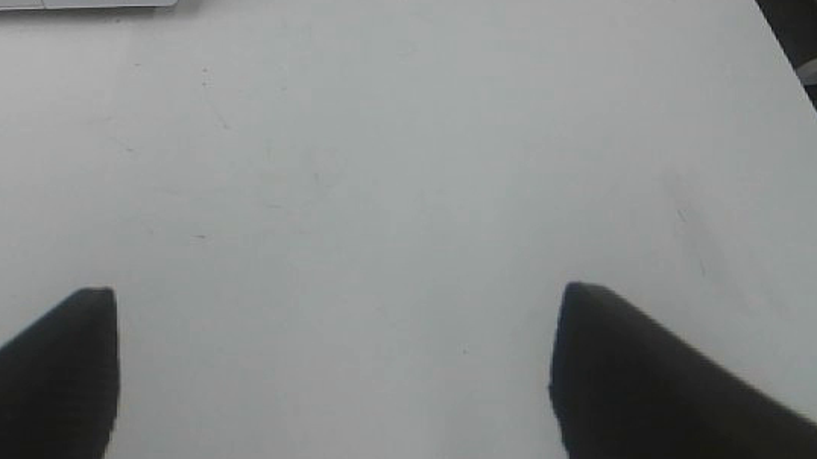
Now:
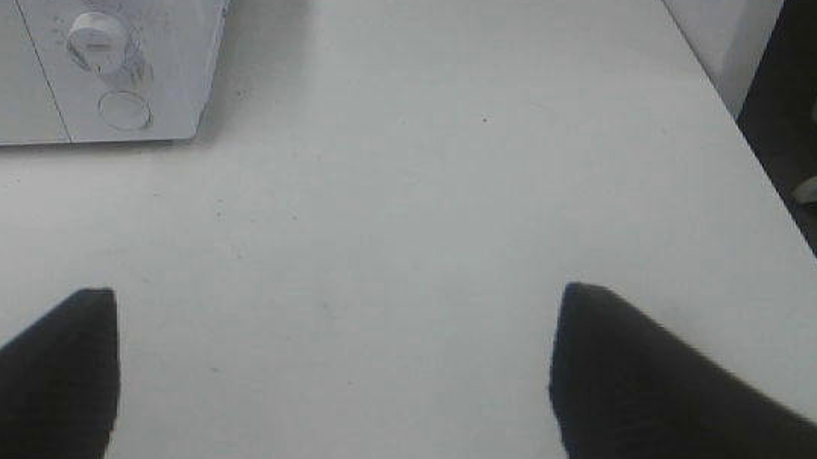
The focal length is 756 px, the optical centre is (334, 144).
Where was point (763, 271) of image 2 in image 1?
[767, 142]
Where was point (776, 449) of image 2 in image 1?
on the gripper
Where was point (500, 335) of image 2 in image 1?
[494, 206]
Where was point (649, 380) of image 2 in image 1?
on the gripper
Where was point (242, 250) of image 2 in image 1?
[229, 121]
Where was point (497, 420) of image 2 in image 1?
[488, 288]
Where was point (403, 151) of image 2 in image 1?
[398, 21]
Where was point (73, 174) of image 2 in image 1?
[50, 43]
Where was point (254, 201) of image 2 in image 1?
[241, 72]
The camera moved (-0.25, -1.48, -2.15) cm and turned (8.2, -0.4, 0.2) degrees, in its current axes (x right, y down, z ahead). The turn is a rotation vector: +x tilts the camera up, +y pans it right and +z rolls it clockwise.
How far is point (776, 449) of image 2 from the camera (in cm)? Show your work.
Match in image 1: it moves with the camera, so can't triangulate
Depth by eye ≈ 7.3 cm
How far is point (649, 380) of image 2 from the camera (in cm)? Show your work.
Match in image 1: it moves with the camera, so can't triangulate
Depth by eye ≈ 9.0 cm
